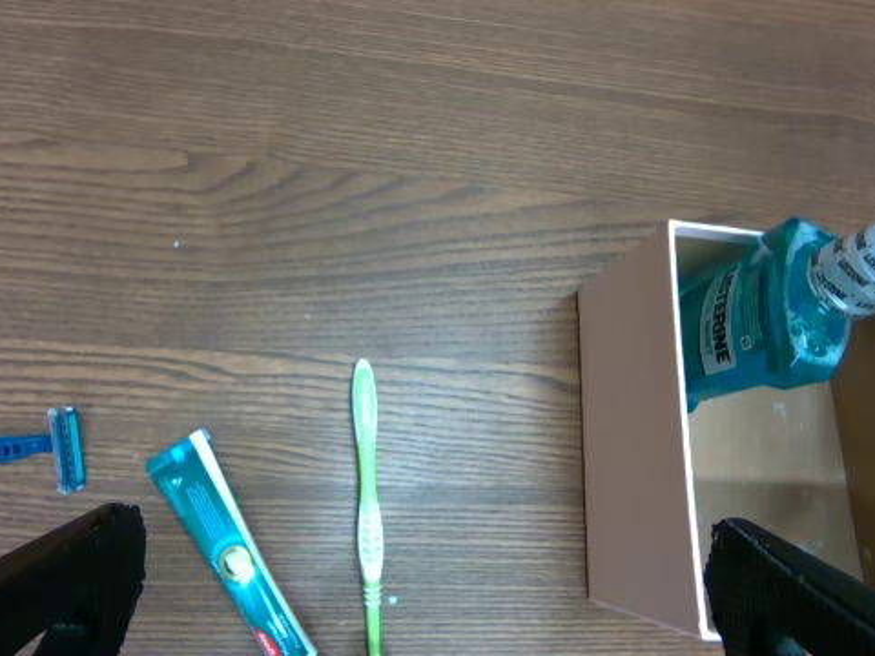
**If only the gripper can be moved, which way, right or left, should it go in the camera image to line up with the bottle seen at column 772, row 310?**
right

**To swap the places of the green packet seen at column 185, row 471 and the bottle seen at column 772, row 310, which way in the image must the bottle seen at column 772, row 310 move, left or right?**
left

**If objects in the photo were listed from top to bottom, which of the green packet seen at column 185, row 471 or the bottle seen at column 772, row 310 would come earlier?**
the bottle

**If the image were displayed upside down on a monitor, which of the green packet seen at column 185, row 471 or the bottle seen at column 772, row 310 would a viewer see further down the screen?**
the bottle

